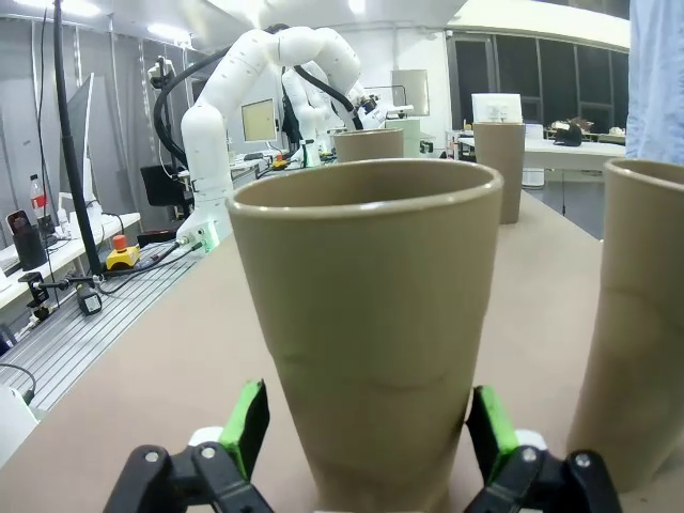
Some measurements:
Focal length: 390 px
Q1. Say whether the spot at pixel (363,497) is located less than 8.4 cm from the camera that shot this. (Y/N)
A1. N

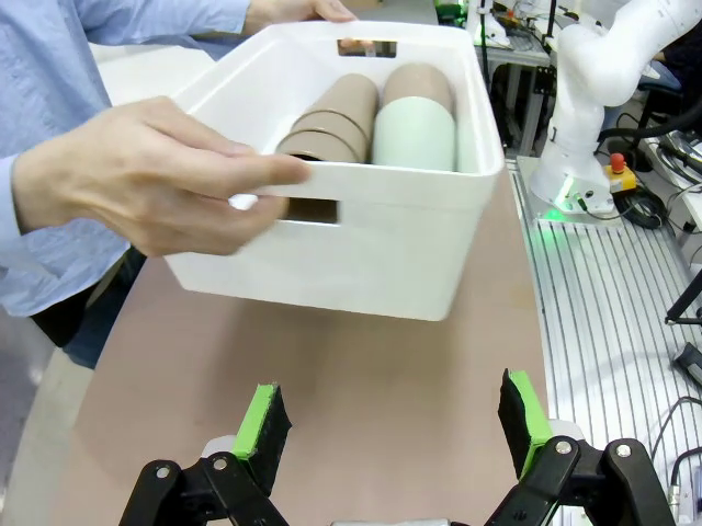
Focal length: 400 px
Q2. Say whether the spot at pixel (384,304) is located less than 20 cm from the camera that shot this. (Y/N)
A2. N

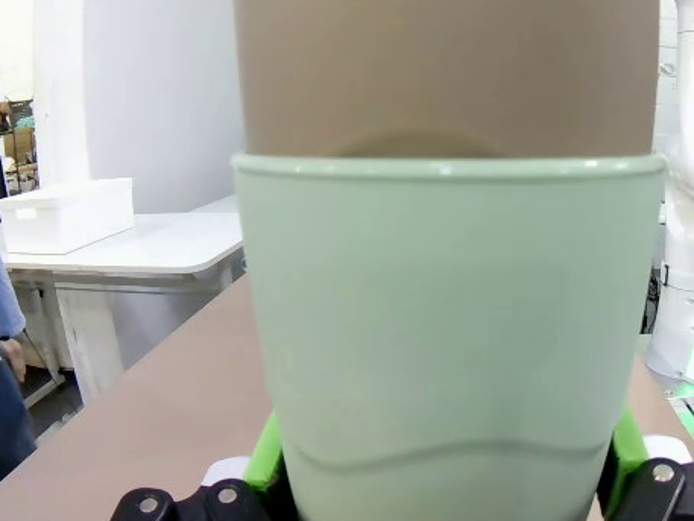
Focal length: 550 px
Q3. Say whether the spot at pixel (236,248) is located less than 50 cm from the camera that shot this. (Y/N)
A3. N

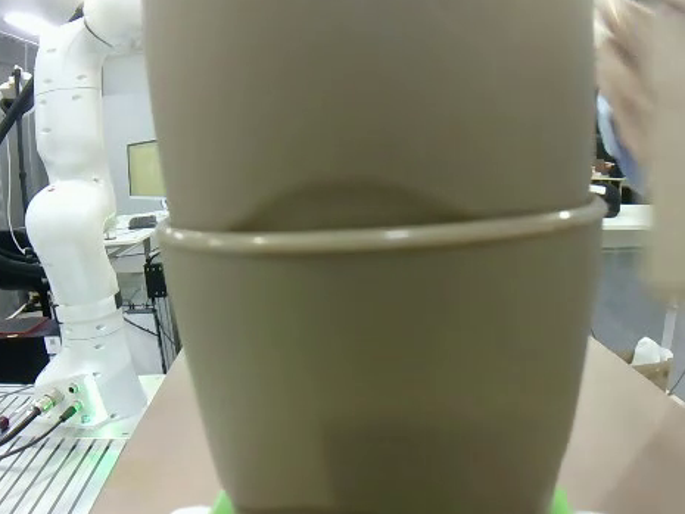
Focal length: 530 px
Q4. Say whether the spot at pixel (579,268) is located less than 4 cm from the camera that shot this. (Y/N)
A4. N

